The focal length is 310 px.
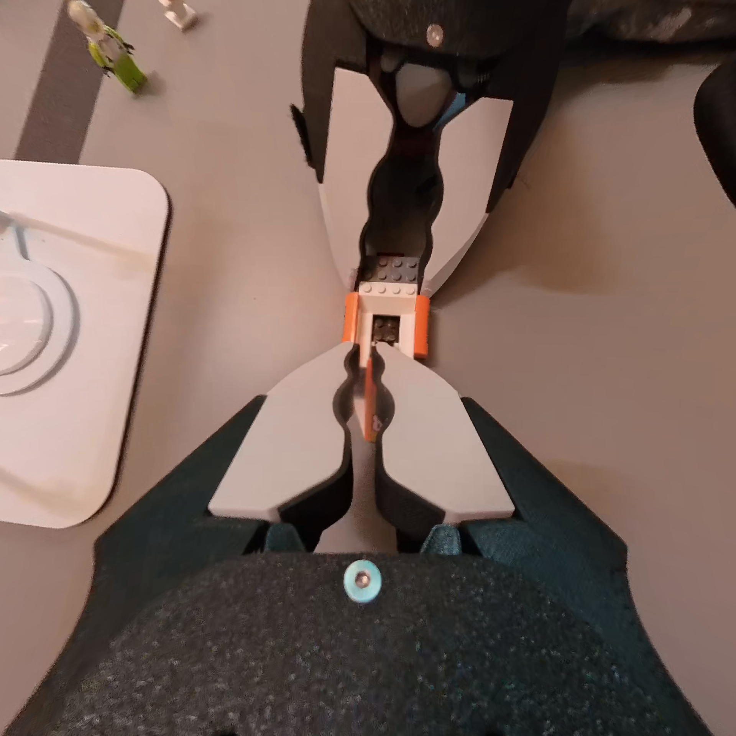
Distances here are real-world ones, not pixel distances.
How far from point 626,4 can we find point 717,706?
37.2 cm

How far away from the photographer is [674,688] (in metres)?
0.043

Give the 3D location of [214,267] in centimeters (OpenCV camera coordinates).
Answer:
(-9.9, -6.5, 19.8)

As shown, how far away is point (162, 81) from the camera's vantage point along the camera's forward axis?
21.7 centimetres

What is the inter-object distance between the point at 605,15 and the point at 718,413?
23.5 centimetres

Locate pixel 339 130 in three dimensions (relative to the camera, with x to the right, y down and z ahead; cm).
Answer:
(-1.2, -10.1, 13.2)

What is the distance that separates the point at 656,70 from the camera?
200mm

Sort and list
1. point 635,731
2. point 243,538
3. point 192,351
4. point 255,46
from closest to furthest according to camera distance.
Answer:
point 635,731, point 243,538, point 192,351, point 255,46

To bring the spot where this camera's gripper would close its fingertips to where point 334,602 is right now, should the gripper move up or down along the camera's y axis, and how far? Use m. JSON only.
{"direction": "down", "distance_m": 0.044}

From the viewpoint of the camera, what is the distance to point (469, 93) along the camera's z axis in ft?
0.429

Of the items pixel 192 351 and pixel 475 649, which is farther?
pixel 192 351

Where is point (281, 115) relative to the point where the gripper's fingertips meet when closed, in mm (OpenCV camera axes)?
(-57, -163, 66)

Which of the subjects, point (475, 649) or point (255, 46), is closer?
point (475, 649)

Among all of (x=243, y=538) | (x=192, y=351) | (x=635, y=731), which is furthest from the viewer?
(x=192, y=351)

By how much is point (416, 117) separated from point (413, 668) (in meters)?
0.200

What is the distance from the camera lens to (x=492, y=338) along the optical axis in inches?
7.26

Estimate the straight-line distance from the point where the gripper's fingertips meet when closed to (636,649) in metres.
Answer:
0.118

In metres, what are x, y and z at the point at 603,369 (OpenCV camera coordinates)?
(0.136, 0.001, 0.179)

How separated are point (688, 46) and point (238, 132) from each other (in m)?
0.301

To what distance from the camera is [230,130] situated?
0.210 meters

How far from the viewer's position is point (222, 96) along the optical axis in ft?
0.701

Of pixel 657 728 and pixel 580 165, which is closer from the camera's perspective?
pixel 657 728

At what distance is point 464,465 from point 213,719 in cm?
5.8

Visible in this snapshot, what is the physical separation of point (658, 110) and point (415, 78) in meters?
0.178

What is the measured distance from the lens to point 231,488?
0.219ft

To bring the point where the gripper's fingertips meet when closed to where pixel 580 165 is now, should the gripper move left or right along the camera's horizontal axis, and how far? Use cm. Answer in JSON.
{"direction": "right", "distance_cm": 13.6}

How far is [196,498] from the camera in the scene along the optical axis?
64 mm
